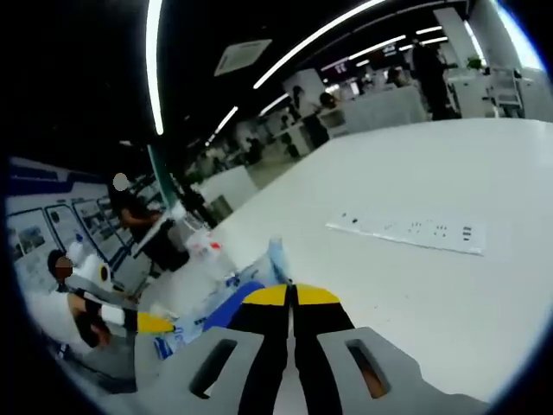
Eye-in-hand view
- Measure how far the spot at column 352, row 249 and the spot at column 382, row 303 are from each other. Give it in m.
- 0.106 m.
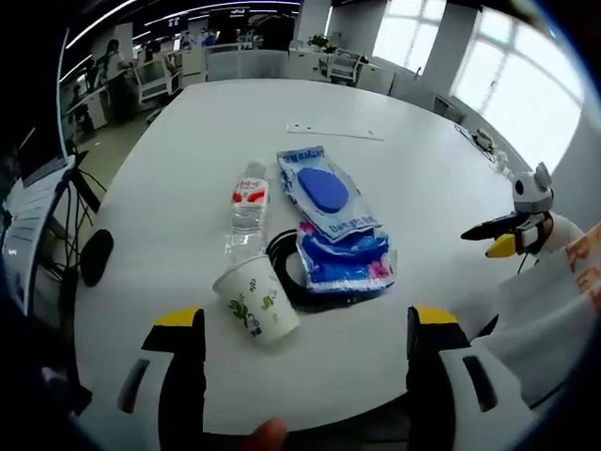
- Measure how far the spot at column 401, row 305 and the spot at column 210, row 321 are from each other. Give it in m.
- 0.257 m.
